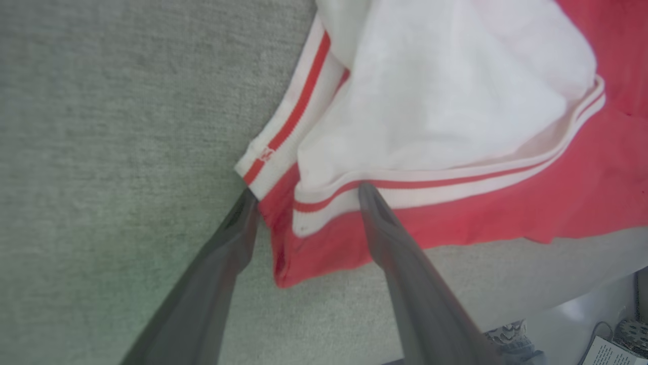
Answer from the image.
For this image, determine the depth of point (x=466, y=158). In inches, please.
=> 4.6
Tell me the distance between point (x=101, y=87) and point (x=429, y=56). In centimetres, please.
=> 10.7
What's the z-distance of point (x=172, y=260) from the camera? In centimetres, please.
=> 8.9
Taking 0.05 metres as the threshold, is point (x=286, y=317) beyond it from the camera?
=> Yes.
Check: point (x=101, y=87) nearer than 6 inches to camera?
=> Yes.
